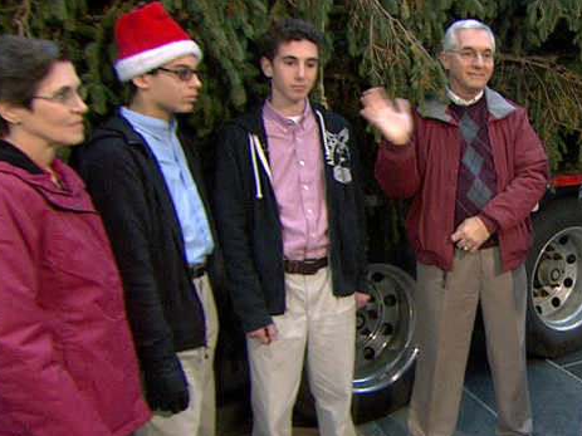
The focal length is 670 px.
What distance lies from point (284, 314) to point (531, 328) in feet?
6.74

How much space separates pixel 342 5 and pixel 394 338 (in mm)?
1756

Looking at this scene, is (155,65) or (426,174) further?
(426,174)

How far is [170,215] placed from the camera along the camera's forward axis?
222 cm

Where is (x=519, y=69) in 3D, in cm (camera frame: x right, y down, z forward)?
(127, -82, 365)

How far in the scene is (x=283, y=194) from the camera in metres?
2.57

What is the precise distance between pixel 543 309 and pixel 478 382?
2.19ft

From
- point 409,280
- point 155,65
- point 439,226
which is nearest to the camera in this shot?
point 155,65

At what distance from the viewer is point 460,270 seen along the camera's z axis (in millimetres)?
2859

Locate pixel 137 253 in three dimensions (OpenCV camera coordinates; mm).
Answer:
(-467, 108, 2102)

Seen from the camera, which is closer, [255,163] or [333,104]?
[255,163]

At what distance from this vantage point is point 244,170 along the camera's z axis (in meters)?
2.51

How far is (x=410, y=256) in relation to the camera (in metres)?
3.44

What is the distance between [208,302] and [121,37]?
953 mm

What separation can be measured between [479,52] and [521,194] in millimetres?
620

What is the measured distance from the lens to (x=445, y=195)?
281 cm

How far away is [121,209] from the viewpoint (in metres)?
2.11

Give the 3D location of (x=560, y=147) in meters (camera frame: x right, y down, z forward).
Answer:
(1.57, -0.41, 3.82)

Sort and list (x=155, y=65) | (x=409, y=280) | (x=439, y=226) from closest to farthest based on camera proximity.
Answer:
1. (x=155, y=65)
2. (x=439, y=226)
3. (x=409, y=280)

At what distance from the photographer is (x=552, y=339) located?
409 cm

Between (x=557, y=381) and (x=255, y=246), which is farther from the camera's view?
(x=557, y=381)

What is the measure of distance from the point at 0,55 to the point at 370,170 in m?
1.96

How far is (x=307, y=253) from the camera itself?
2.61 meters
